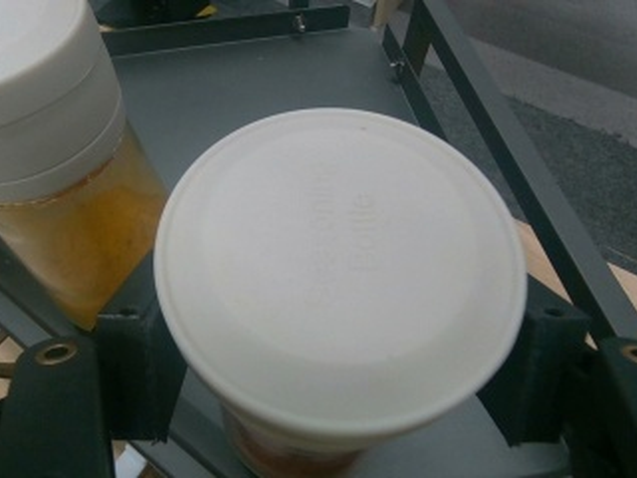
### How far is the spot at (606,114) from me, looking through this camera, in m?
1.31 metres.

### The spot at (490,34) and the spot at (584,214): which is further from the camera?
The spot at (490,34).

### Which is at less depth: the spot at (104,34) or the spot at (68,453)?
The spot at (68,453).

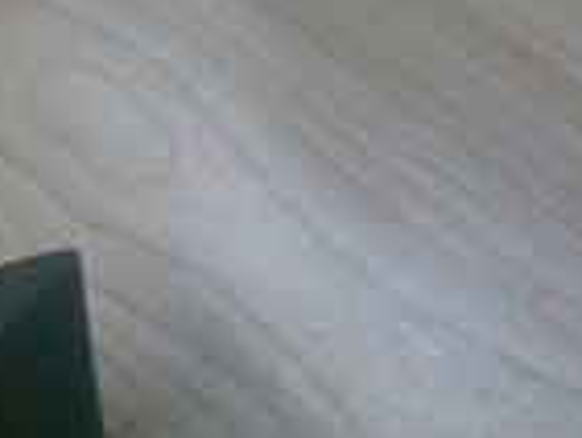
### How far is the spot at (352,336) from me, looking through this camera, in m?
0.09 metres.

### Which is at less depth: the spot at (237,245) or the spot at (18,427)?
The spot at (18,427).

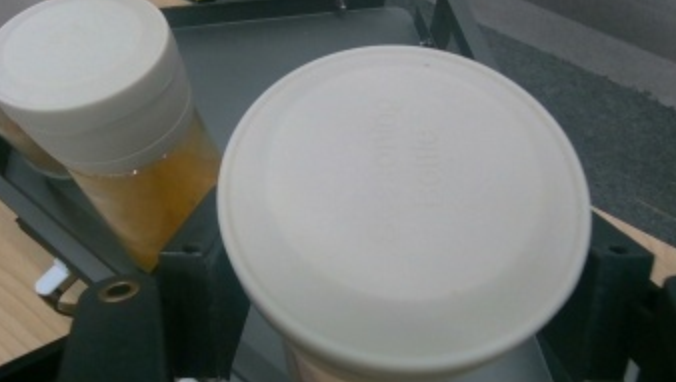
### How far is the spot at (675,37) from me, looking through this camera, in m?
1.37 metres.

### Which is at less depth: the spot at (635,127) or the spot at (111,151)?
The spot at (111,151).

